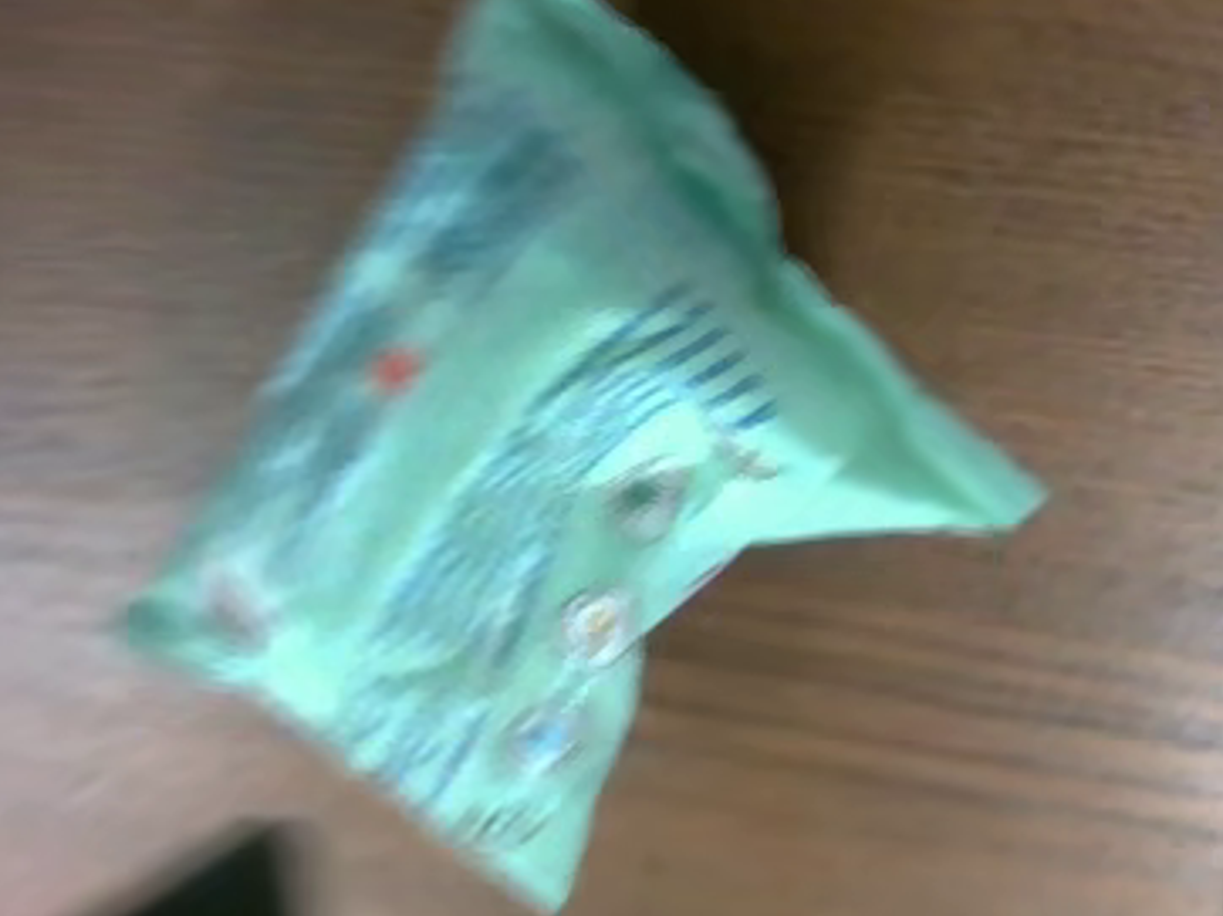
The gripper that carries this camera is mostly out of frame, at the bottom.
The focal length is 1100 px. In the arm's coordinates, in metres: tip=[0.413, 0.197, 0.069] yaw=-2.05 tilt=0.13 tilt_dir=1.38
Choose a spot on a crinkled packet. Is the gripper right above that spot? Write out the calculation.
Crinkled packet: at (555, 241)
Going straight down, the gripper lands at: (833, 486)
Error right in the picture ≈ -0.024 m
Error up in the picture ≈ 0.047 m
Picture right, in the arm's axes = (cos(yaw), sin(yaw)) = (cos(-2.05), sin(-2.05)) = (-0.461, -0.887)
Picture up, in the arm's axes = (-sin(yaw), cos(yaw)) = (0.887, -0.461)
Move = error right × picture right + error up × picture up = -0.024 × (-0.461, -0.887) + 0.047 × (0.887, -0.461) = (0.053, 0.000) m
New position = tip + move = (0.413, 0.197) + (0.053, 0.000) = (0.466, 0.197) m
Distance to move = √(0.053² + 0.000²) = 0.053 m
Lined up (within 0.02 m)? 0.053 ≥ 0.02, so no
